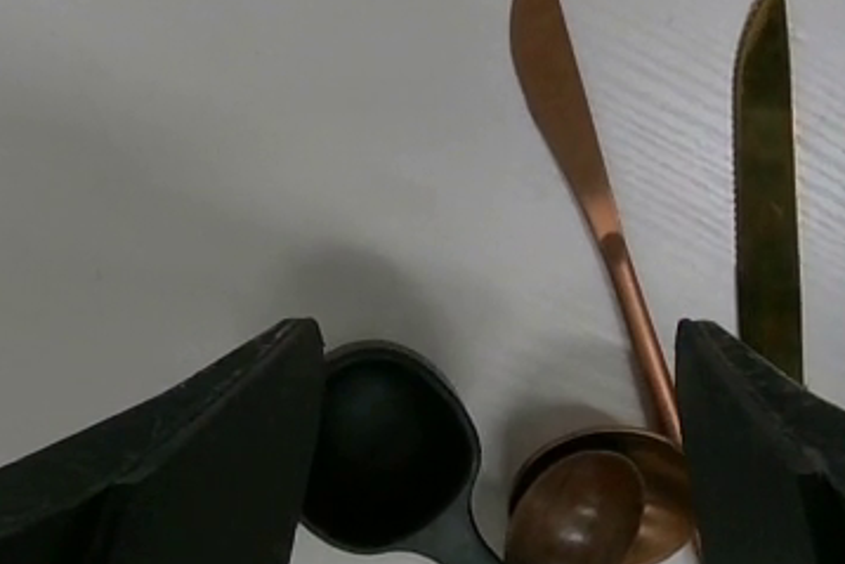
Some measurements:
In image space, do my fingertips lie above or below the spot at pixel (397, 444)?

Above

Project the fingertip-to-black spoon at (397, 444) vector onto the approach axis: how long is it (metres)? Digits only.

0.017

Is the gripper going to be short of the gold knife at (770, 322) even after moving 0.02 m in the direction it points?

Yes

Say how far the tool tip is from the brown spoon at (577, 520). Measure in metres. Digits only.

0.085

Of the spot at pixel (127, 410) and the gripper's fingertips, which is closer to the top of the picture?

The gripper's fingertips

